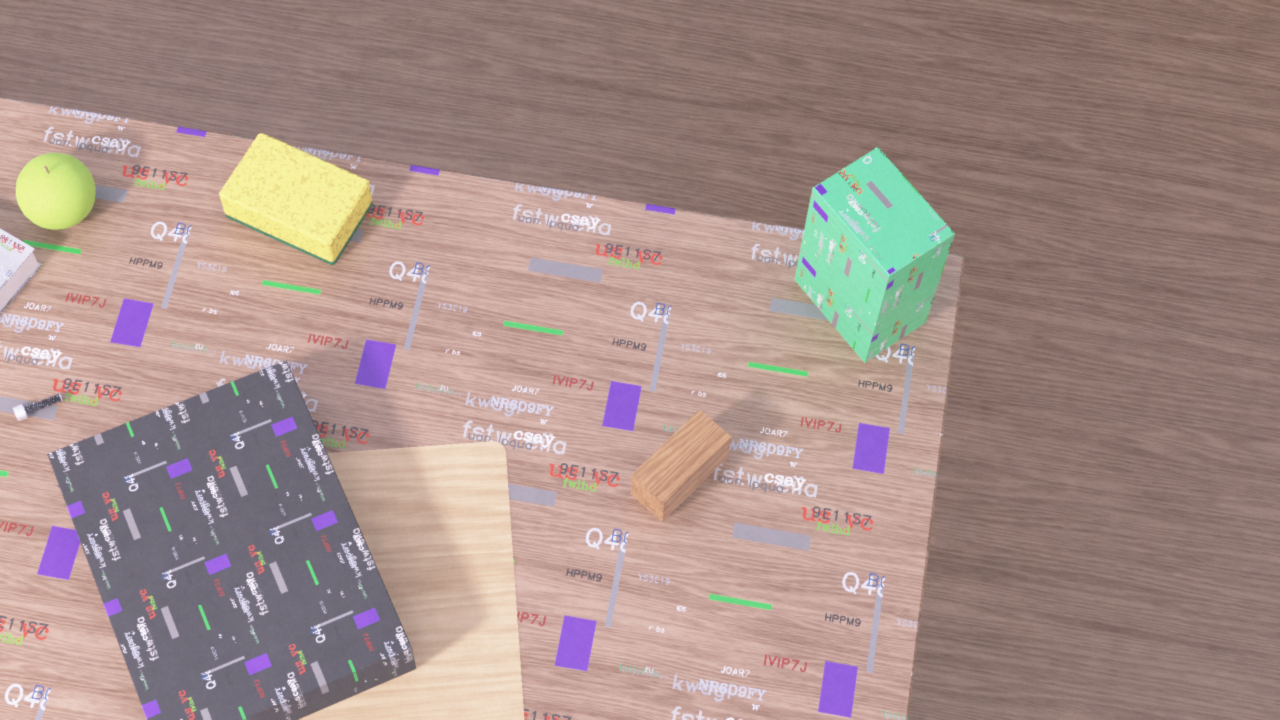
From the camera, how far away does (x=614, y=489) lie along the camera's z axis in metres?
1.727

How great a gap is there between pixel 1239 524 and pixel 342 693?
52.89 inches

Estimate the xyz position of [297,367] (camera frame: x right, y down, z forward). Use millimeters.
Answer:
(-282, 6, 1767)

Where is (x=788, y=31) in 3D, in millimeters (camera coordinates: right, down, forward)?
(199, -439, 2872)

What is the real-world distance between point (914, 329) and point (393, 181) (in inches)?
18.20

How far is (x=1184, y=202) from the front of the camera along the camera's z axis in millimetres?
2774

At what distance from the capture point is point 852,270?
1.698m

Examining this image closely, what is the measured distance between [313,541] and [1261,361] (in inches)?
57.58

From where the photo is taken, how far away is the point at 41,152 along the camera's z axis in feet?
6.065

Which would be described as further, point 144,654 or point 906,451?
point 906,451

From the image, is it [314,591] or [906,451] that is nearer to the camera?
[314,591]

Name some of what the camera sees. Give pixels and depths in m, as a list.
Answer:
- box [231, 557]: 1.635 m
- block [680, 465]: 1.694 m

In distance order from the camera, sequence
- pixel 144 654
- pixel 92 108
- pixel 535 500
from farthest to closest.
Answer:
pixel 92 108
pixel 535 500
pixel 144 654

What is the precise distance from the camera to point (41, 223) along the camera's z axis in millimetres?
1785

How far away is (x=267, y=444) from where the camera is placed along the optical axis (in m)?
1.677

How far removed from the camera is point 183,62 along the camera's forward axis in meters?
2.824

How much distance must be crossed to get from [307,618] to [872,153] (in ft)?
1.858

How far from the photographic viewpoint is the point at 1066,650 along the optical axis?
8.222 feet
